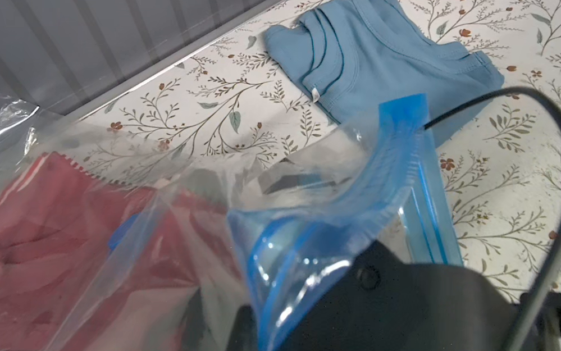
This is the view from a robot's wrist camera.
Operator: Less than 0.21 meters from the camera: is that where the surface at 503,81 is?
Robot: No.
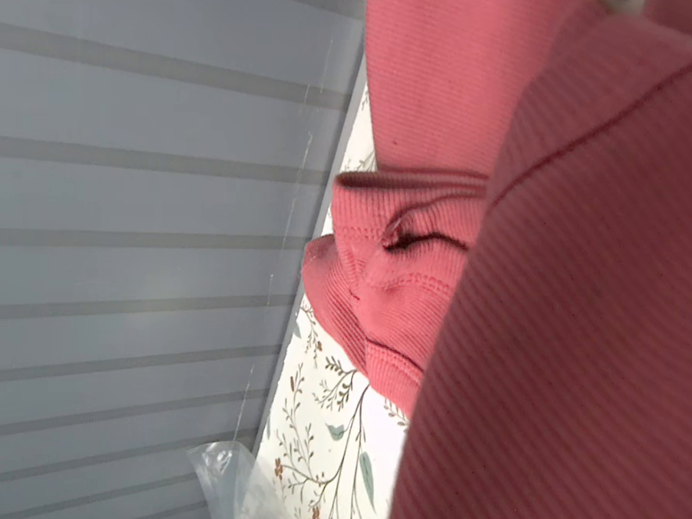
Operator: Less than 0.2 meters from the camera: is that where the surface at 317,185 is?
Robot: No.
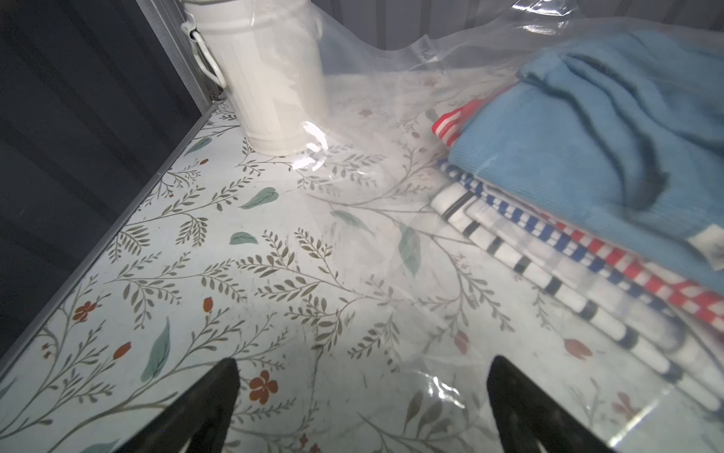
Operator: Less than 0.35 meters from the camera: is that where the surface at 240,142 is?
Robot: Yes.
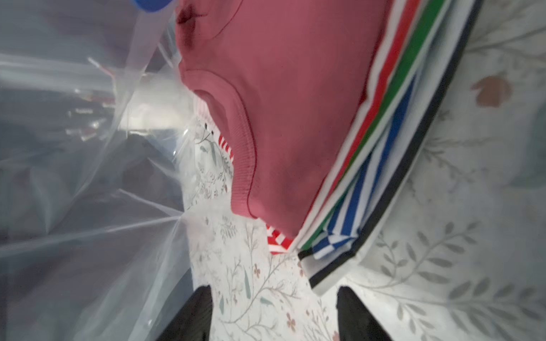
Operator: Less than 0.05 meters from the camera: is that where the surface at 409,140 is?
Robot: No.
